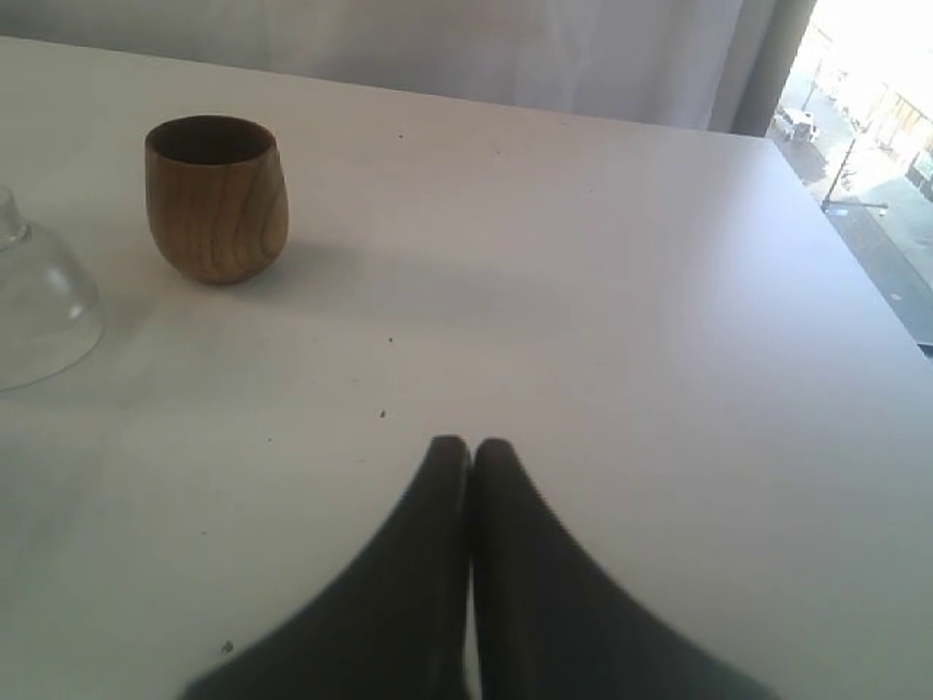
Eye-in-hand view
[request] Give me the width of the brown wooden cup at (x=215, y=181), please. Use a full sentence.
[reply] For the brown wooden cup at (x=215, y=181), the width is 7.2 centimeters.
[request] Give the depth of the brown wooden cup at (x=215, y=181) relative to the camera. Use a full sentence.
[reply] Looking through the camera, the brown wooden cup at (x=215, y=181) is about 36.9 centimeters away.
